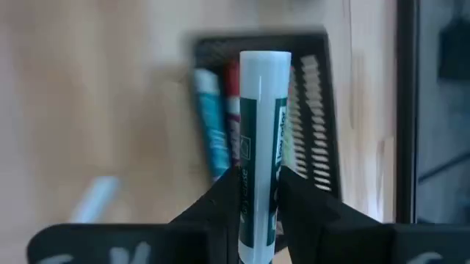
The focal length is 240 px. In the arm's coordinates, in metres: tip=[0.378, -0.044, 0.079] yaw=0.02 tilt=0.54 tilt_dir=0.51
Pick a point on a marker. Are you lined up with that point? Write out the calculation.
Marker: pixel (258, 147)
Spot straight below the gripper: (193, 143)
Gap right in the image ≈ -0.014 m, after correcting for the viewing angle (in raw pixels, the point is right of the landing spot)
Gap up in the image ≈ 0.016 m
Image right, in the arm's axes = (cos(yaw), sin(yaw)) = (cos(0.02), sin(0.02)) = (1.000, 0.020)
Image up, in the arm's axes = (-sin(yaw), cos(yaw)) = (-0.020, 1.000)
Move = gap right × image right + gap up × image up = -0.014 × (1.000, 0.020) + 0.016 × (-0.020, 1.000) = (-0.014, 0.016) m
Goal = tip + move = (0.378, -0.044) + (-0.014, 0.016) = (0.364, -0.028) m
Distance to move = √((-0.014)² + 0.016²) = 0.021 m
Lined up (within 0.02 m)? 0.021 ≥ 0.02, so no
